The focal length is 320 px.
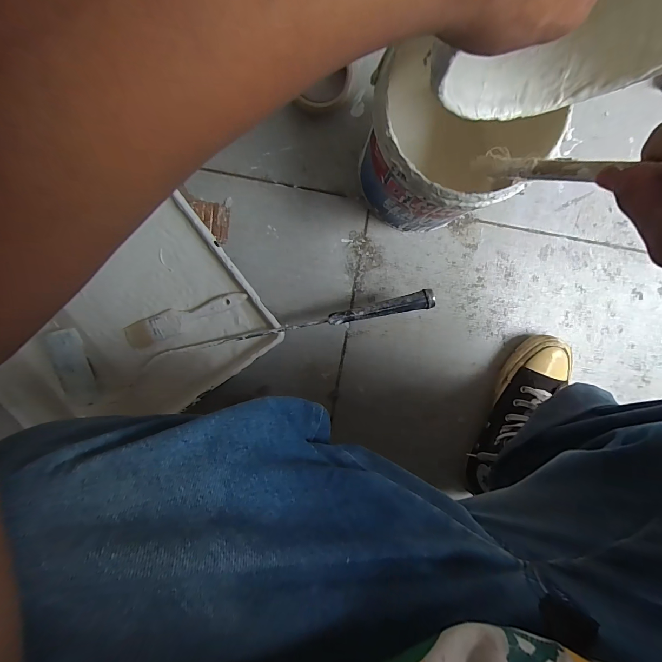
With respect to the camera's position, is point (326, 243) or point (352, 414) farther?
point (352, 414)

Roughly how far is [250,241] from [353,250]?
0.156m

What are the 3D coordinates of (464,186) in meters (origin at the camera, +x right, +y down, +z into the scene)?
(0.197, -0.212, 0.476)

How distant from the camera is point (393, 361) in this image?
0.523m

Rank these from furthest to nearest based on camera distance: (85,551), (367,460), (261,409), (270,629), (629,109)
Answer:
(629,109) > (367,460) > (261,409) > (270,629) > (85,551)

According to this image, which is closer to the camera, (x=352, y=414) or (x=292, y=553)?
(x=292, y=553)

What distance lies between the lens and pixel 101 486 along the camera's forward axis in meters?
0.139

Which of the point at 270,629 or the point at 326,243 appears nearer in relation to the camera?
the point at 270,629

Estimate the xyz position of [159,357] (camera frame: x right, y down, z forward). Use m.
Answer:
(-0.243, 0.037, 0.461)

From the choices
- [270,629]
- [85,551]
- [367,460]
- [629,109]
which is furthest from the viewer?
[629,109]

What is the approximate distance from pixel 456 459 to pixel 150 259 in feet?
1.852

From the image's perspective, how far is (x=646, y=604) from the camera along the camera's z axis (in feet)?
0.671

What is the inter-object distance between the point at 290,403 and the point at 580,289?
0.512 meters

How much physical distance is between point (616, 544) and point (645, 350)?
459 millimetres

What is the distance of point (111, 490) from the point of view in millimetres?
141

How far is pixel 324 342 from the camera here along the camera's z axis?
1.688 feet

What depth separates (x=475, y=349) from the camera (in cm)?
52.3

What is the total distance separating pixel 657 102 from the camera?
0.477 m

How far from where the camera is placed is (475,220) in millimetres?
495

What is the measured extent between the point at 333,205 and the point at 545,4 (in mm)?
395

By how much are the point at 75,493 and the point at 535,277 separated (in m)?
0.588

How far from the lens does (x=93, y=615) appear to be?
0.117 m

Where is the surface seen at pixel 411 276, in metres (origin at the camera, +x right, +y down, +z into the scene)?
(0.126, -0.086, 0.503)
